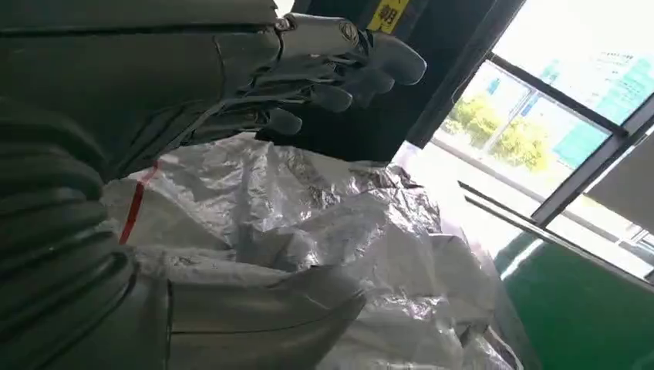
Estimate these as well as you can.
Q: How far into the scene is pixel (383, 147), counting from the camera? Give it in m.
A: Pixel (383, 147) sits about 0.304m away.
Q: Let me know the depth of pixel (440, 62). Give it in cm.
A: That's 26.4cm.
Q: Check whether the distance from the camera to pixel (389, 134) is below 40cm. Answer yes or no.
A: Yes.
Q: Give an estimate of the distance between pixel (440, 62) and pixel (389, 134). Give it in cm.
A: Roughly 7.1cm in a straight line.
